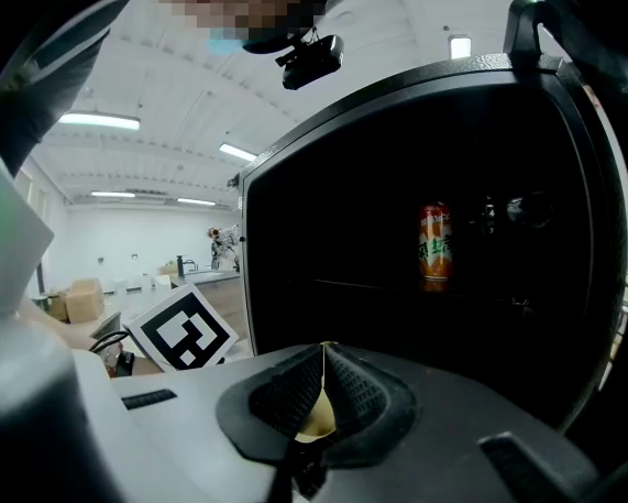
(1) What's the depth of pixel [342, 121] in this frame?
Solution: 12.3 cm.
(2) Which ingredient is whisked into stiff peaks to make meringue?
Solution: Egg whites
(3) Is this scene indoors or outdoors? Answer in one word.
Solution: Indoors
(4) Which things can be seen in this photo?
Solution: A dark open cabinet with an orange and red can inside, a black and white square marker, cardboard boxes, ceiling lights and the gripper.
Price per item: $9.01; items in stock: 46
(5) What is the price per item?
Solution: $9.01
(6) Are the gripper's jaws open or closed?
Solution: Closed or nearly closed
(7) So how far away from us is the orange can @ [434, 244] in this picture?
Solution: 20.3 cm.
